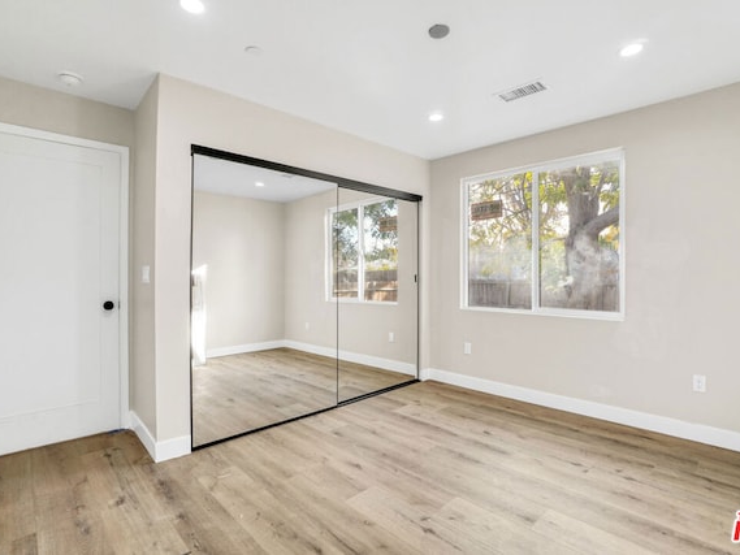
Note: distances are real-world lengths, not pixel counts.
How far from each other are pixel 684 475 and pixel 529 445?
0.92 meters

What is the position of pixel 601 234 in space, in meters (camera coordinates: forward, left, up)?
(3.40, -2.06, 0.38)

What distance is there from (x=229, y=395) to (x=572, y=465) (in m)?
2.60

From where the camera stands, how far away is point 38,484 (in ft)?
7.89

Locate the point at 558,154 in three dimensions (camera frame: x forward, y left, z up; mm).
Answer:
(3636, -1791, 1172)

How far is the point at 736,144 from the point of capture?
276 cm

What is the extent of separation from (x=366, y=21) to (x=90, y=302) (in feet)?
9.51

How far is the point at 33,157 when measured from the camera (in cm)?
289

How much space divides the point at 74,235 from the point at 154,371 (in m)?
1.30

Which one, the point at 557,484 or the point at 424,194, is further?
the point at 424,194

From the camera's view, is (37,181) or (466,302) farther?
(466,302)

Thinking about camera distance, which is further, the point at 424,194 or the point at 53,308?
the point at 424,194

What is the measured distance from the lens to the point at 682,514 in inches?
80.1

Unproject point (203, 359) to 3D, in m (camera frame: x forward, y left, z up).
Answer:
(2.97, 1.26, -0.62)

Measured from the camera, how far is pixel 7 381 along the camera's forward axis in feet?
9.22

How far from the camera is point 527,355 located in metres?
3.84

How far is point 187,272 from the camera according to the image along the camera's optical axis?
111 inches

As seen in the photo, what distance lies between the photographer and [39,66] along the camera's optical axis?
264cm

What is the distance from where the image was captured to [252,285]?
11.0 feet

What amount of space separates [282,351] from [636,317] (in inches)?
121

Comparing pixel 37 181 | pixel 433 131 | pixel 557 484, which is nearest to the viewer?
pixel 557 484

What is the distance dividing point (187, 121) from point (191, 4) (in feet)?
2.96

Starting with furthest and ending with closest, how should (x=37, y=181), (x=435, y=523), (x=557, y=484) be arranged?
(x=37, y=181) → (x=557, y=484) → (x=435, y=523)
